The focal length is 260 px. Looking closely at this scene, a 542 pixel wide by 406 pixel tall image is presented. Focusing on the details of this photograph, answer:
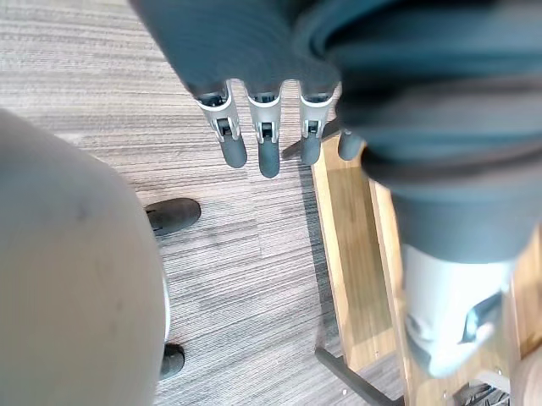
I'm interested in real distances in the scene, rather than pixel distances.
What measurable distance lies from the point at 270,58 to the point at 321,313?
26.98 inches

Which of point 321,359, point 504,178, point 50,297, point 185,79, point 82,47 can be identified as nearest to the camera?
point 504,178

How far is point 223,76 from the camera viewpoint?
7.3cm

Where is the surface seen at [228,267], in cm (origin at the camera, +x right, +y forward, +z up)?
(-11.1, 56.1, -12.8)

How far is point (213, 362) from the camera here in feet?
1.779

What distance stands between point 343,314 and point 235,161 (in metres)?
0.530

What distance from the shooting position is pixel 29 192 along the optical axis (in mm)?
108

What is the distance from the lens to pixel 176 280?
1.685 feet

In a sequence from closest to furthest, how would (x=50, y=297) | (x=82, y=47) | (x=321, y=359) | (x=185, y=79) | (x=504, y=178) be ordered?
1. (x=504, y=178)
2. (x=185, y=79)
3. (x=50, y=297)
4. (x=82, y=47)
5. (x=321, y=359)

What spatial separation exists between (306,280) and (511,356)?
0.411 metres

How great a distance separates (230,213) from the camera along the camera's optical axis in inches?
22.31

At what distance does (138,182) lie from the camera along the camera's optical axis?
0.488 meters

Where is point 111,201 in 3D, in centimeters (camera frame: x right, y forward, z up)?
(-10.0, 15.3, 0.5)

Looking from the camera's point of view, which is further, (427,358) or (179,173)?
(179,173)

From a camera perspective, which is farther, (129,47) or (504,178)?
(129,47)

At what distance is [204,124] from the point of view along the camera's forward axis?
0.544 metres

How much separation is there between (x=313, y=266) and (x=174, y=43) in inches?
25.09

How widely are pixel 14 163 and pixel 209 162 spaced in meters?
0.448

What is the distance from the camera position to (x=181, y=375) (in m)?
0.513

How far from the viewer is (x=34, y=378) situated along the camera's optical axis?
0.088 m

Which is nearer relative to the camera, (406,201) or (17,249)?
(406,201)

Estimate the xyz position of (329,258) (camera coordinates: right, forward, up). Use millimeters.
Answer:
(116, 572, -109)

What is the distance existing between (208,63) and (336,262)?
0.552m
